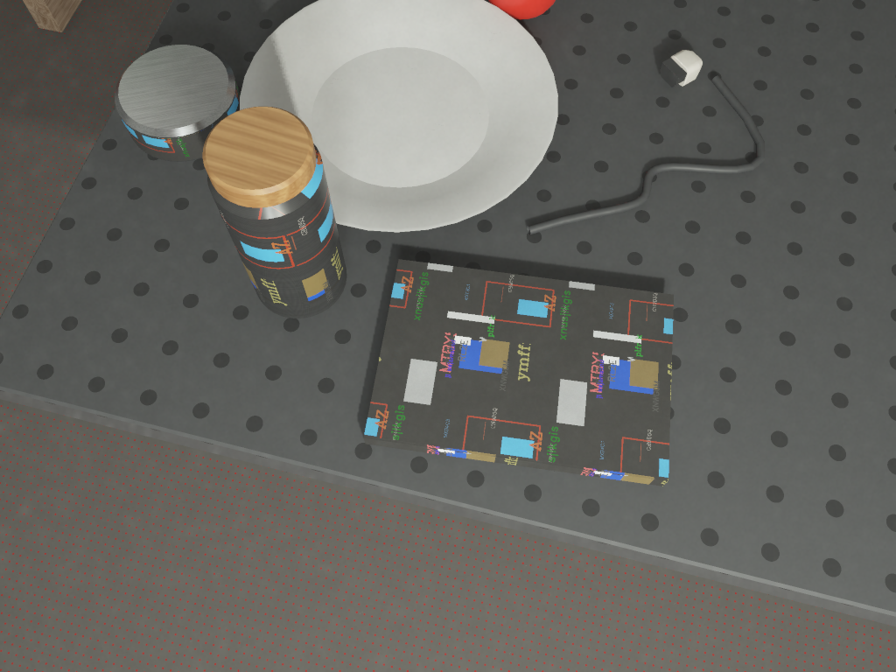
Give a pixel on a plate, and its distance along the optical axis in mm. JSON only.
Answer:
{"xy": [411, 105], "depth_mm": 595}

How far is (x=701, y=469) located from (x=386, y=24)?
40.5 cm

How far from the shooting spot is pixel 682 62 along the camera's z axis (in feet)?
1.952

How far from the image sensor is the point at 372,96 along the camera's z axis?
1.963 feet

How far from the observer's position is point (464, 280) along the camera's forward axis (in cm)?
52.2

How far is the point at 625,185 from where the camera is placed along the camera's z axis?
0.570 metres

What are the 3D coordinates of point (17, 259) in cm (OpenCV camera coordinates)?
(-70.4, -12.5, 129.9)

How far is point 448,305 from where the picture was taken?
1.688 feet

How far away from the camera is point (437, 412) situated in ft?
1.587

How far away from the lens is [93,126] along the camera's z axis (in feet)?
4.638

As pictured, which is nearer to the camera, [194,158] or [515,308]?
[515,308]

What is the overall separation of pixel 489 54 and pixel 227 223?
10.94 inches

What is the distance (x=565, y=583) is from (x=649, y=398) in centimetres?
67.4

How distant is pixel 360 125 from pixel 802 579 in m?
0.419

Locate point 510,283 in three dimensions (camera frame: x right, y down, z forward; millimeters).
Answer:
(41, -35, 522)

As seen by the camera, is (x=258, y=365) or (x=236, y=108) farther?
(x=236, y=108)

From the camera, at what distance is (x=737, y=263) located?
1.785ft
